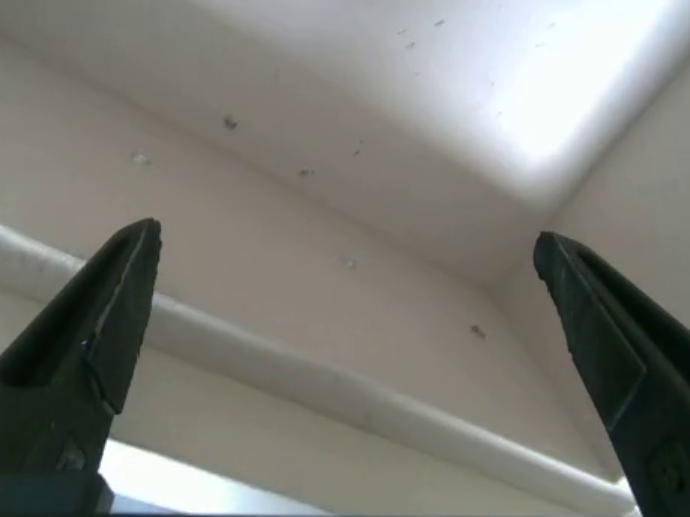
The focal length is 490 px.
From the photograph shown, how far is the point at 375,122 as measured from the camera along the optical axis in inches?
9.82

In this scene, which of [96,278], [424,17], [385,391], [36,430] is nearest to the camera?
[36,430]

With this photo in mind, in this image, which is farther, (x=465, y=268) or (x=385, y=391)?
(x=465, y=268)

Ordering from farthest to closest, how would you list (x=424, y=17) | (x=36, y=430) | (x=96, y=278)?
(x=424, y=17) > (x=96, y=278) > (x=36, y=430)

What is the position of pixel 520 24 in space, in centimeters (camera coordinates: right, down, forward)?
(8.0, -10.7, 22.8)

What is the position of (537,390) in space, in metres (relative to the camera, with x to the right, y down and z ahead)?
(0.082, 0.056, 0.215)

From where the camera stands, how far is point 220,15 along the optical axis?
0.726ft

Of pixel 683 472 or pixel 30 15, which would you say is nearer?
pixel 683 472

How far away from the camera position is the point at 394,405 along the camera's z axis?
0.16m

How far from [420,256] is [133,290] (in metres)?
0.20

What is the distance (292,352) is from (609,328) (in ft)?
0.28

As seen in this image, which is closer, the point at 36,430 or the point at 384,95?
the point at 36,430

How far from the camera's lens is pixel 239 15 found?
0.22 m

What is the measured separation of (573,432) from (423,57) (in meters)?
0.18

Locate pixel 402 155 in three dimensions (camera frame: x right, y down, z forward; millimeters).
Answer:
(29, -54, 259)

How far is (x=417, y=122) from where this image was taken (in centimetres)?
25.1

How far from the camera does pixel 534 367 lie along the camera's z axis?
0.761 ft

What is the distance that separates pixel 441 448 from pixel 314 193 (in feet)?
0.47

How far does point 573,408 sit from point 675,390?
144mm

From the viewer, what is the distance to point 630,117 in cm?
24.4

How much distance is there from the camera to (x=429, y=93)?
0.24 meters

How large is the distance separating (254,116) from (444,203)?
11.1 cm

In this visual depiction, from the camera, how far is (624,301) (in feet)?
0.32
